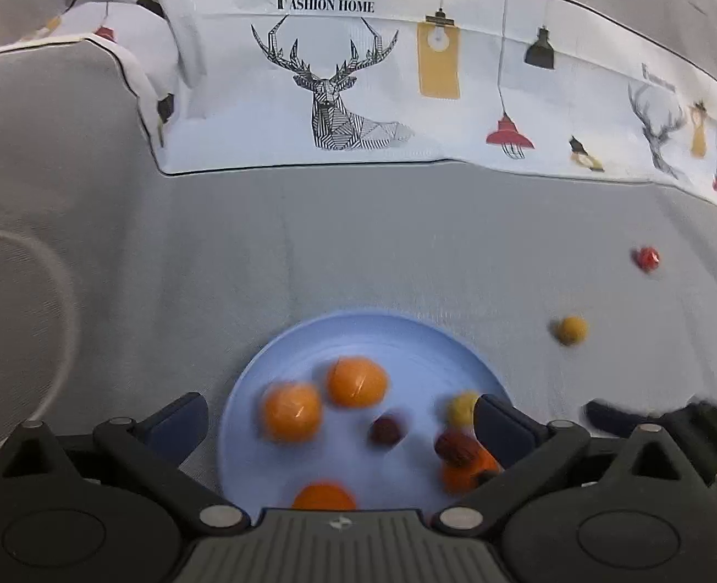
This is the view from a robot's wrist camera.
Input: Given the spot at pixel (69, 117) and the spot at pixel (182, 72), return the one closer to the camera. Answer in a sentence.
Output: Between the spot at pixel (69, 117) and the spot at pixel (182, 72), the one closer to the camera is the spot at pixel (69, 117).
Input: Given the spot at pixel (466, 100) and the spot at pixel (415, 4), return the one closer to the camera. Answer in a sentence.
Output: Between the spot at pixel (466, 100) and the spot at pixel (415, 4), the one closer to the camera is the spot at pixel (415, 4).
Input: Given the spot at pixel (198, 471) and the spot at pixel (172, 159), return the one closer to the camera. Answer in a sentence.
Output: Between the spot at pixel (198, 471) and the spot at pixel (172, 159), the one closer to the camera is the spot at pixel (198, 471).
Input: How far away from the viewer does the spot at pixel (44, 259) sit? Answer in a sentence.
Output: The estimated depth of the spot at pixel (44, 259) from the camera is 17.1 centimeters.
